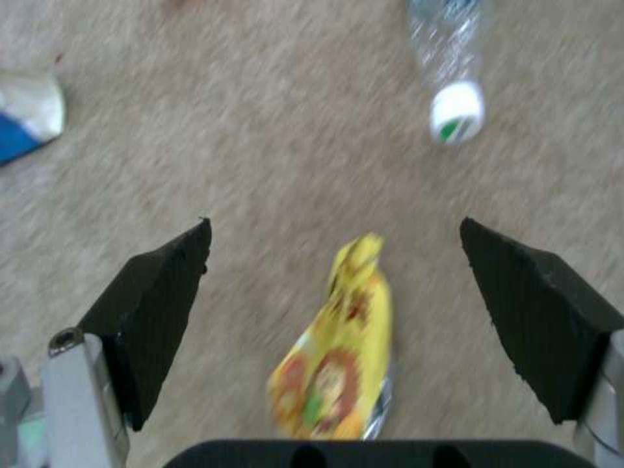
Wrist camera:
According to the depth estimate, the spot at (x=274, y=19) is 27.7 centimeters from the camera.
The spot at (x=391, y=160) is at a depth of 21.8 centimeters.
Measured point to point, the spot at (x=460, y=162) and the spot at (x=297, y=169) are 11.2 centimeters apart.
